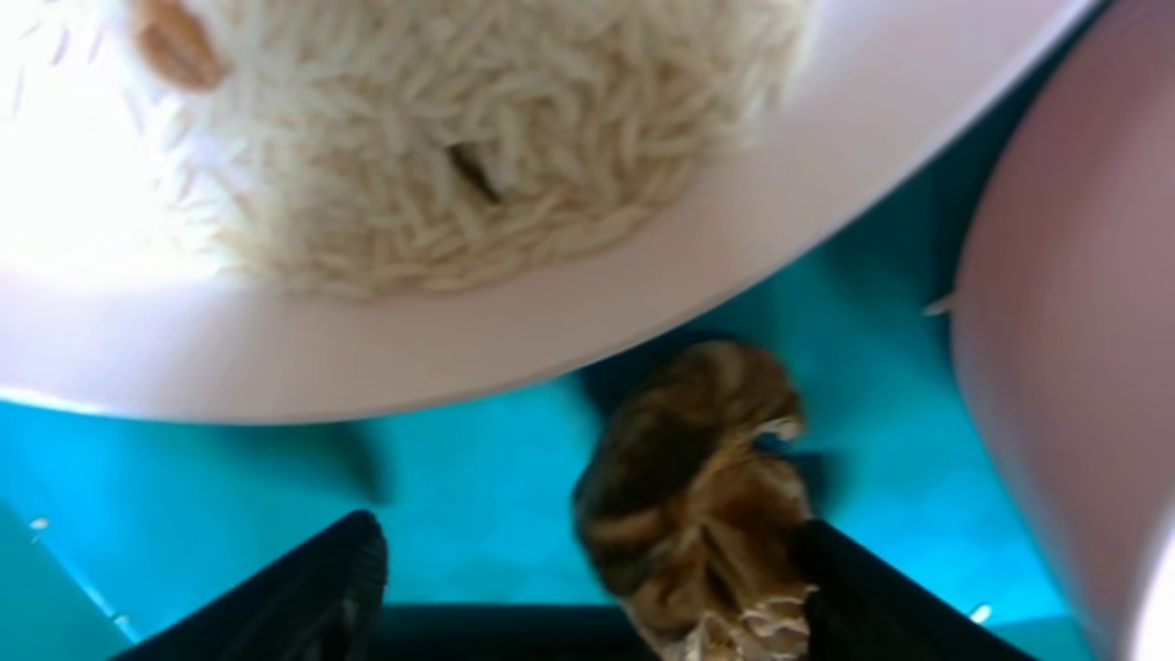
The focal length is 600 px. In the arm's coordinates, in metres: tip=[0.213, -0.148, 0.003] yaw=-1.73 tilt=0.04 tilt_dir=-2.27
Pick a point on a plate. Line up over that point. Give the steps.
Plate: at (210, 351)
Going straight down, the gripper lands at: (583, 543)
Offset right in the image ~ -0.046 m
Offset up in the image ~ 0.038 m
Image right, in the arm's axes = (cos(yaw), sin(yaw)) = (cos(-1.73), sin(-1.73)) = (-0.159, -0.987)
Image up, in the arm's axes = (-sin(yaw), cos(yaw)) = (0.987, -0.159)
Move = offset right * image right + offset up * image up = -0.046 * (-0.159, -0.987) + 0.038 * (0.987, -0.159) = (0.045, 0.039) m
Target = tip + move = (0.213, -0.148) + (0.045, 0.039) = (0.258, -0.109) m
Distance to move = sqrt(0.045**2 + 0.039**2) = 0.060 m
Already lined up (within 0.02 m)? 0.060 >= 0.02, so no
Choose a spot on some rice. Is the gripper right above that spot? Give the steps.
Rice: at (430, 145)
Going straight down, the gripper lands at: (583, 543)
Offset right in the image ~ -0.019 m
Offset up in the image ~ 0.061 m
Image right, in the arm's axes = (cos(yaw), sin(yaw)) = (cos(-1.73), sin(-1.73)) = (-0.159, -0.987)
Image up, in the arm's axes = (-sin(yaw), cos(yaw)) = (0.987, -0.159)
Move = offset right * image right + offset up * image up = -0.019 * (-0.159, -0.987) + 0.061 * (0.987, -0.159) = (0.063, 0.009) m
Target = tip + move = (0.213, -0.148) + (0.063, 0.009) = (0.276, -0.139) m
Distance to move = sqrt(0.063**2 + 0.009**2) = 0.064 m
Lined up (within 0.02 m)? 0.064 >= 0.02, so no
